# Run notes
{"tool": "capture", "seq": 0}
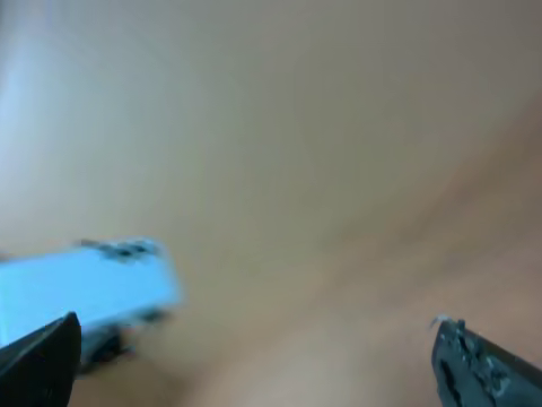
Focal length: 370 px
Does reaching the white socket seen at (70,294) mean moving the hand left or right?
My answer: left.
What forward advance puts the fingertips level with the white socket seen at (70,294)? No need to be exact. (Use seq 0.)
The white socket seen at (70,294) is 17 centimetres ahead.
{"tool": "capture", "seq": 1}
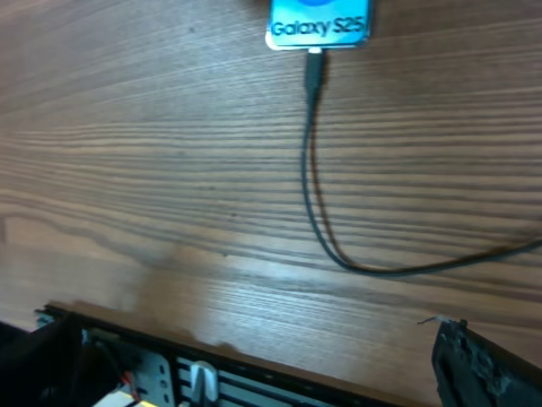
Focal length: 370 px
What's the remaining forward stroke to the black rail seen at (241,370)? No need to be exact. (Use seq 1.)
It's 17 centimetres.
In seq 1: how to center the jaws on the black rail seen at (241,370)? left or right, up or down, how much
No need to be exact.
Approximately 2 centimetres left and 21 centimetres down.
